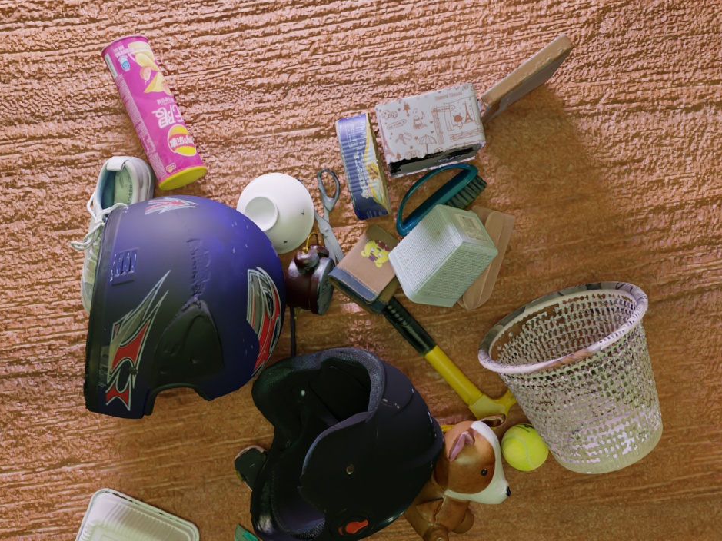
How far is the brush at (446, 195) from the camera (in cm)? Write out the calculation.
Edge pixels: (396, 223), (486, 183)
Actual span parallel to the image plane: about 13.9 cm
Span in pixels = sqrt((486 - 396)^2 + (223 - 183)^2) = 98 px
Focal length: about 710 px
Distance from the camera = focal length * actual span / span in pixels = 710 * 13.9 / 98 = 100.7 cm
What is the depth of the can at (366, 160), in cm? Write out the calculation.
Edge pixels: (351, 116), (373, 217)
Actual span parallel to the image plane: about 14.6 cm
Span in pixels = sqrt((373 - 351)^2 + (217 - 116)^2) = 103 px
Distance from the camera = focal length * actual span / span in pixels = 710 * 14.6 / 103 = 100.6 cm
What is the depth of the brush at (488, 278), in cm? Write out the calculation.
Edge pixels: (490, 208), (475, 308)
Actual span parallel to the image plane: about 14.2 cm
Span in pixels = sqrt((490 - 475)^2 + (308 - 208)^2) = 101 px
Distance from the camera = focal length * actual span / span in pixels = 710 * 14.2 / 101 = 99.8 cm
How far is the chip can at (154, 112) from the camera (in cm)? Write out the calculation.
Edge pixels: (122, 37), (185, 184)
Actual span parallel to the image plane: about 23.0 cm
Span in pixels = sqrt((185 - 122)^2 + (184 - 37)^2) = 160 px
Distance from the camera = focal length * actual span / span in pixels = 710 * 23.0 / 160 = 102.1 cm
